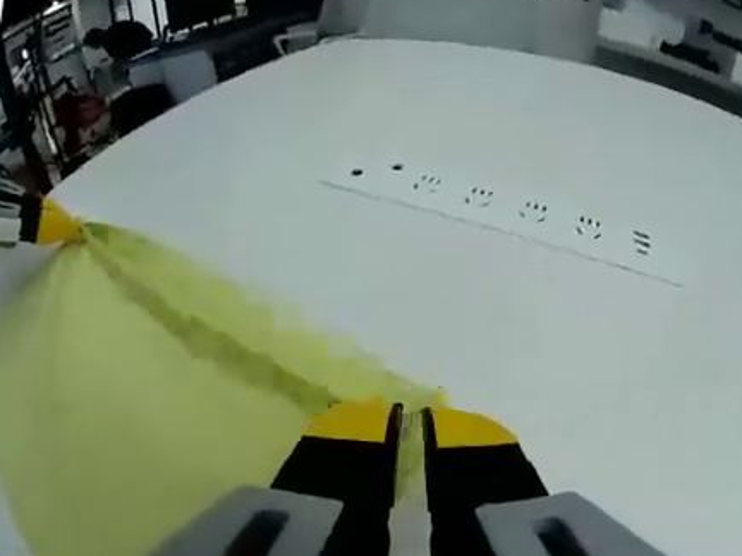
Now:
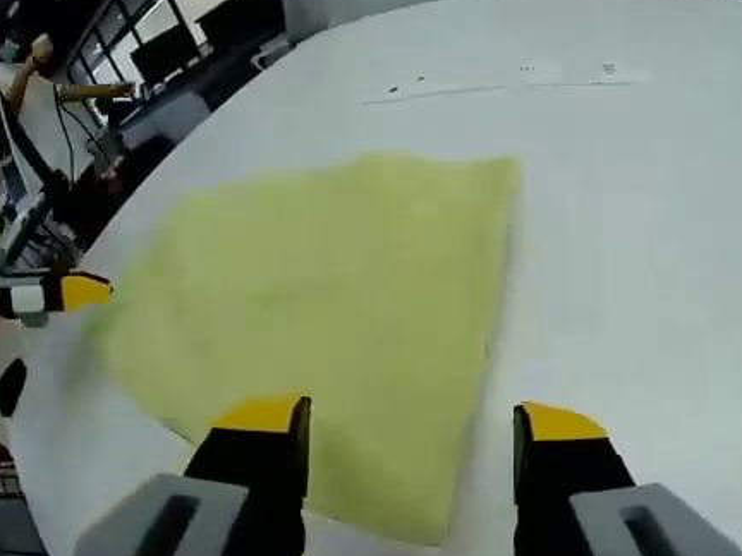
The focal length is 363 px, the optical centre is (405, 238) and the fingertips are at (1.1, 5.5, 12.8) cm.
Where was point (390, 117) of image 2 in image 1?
[341, 219]
